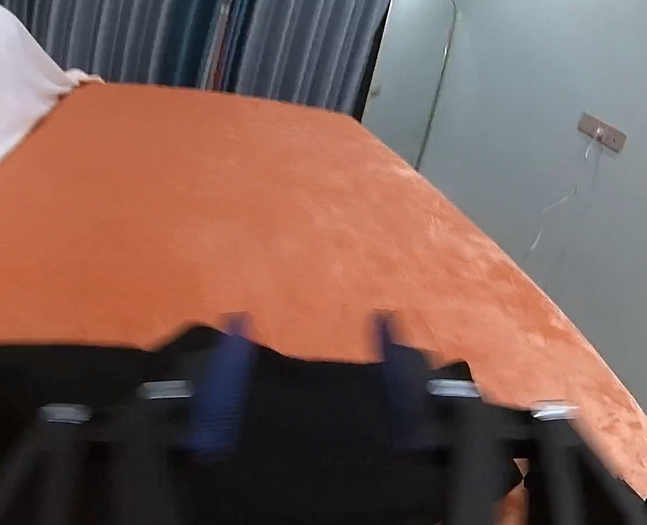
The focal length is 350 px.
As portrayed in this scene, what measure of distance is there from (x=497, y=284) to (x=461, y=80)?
1.677 metres

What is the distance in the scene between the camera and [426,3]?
5.458 ft

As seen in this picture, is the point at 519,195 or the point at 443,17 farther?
the point at 443,17

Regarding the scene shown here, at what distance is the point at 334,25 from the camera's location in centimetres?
158.1

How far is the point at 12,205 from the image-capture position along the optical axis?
38.8cm

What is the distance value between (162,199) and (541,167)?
4.953ft

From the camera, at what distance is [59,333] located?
0.277 meters

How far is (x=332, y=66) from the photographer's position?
170.8cm

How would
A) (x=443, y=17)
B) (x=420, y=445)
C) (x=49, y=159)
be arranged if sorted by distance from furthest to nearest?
(x=443, y=17) → (x=49, y=159) → (x=420, y=445)

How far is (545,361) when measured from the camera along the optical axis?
0.458 m

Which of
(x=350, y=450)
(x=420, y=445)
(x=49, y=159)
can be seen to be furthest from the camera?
(x=49, y=159)

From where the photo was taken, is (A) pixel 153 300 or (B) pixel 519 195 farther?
(B) pixel 519 195

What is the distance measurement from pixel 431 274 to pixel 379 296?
0.443 feet

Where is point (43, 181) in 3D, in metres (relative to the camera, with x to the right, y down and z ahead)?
(-0.486, -0.130, 0.463)

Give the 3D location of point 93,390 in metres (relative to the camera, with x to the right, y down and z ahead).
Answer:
(-0.178, 0.105, 0.223)

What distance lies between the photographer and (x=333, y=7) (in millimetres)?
1522

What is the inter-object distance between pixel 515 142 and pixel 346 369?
1592 mm

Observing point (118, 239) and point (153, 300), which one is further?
point (118, 239)

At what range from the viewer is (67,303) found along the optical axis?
30.9cm

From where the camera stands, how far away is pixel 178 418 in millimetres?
75

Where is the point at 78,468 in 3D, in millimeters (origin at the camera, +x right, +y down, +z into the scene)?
(-52, 46, 53)

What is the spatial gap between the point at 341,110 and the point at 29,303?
189.4 cm

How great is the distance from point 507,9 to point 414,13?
578 mm
